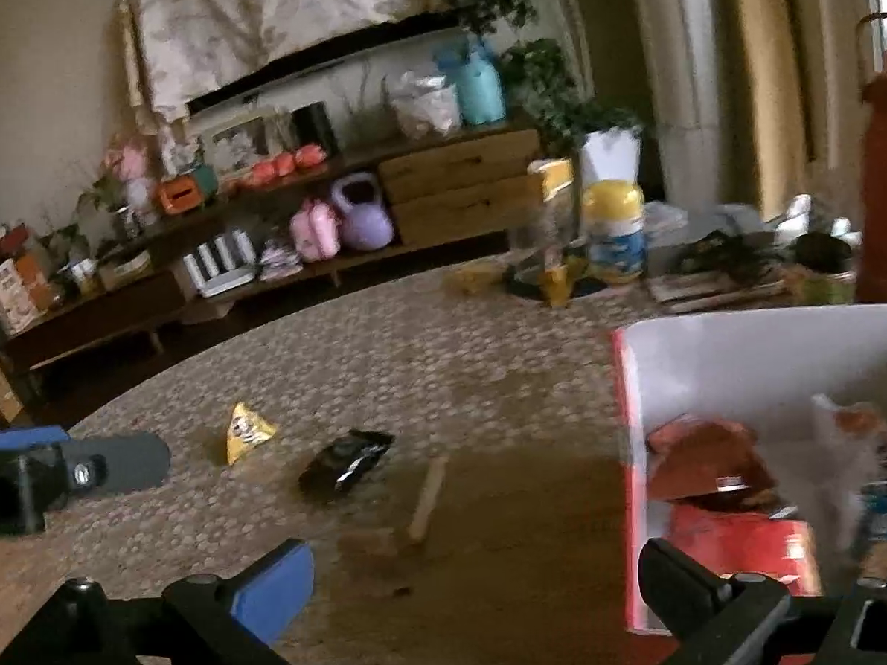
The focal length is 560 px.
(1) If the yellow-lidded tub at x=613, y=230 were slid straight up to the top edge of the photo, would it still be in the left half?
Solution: no
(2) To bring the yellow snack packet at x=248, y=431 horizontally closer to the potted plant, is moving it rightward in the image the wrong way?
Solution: no
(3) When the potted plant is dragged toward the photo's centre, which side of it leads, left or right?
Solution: left
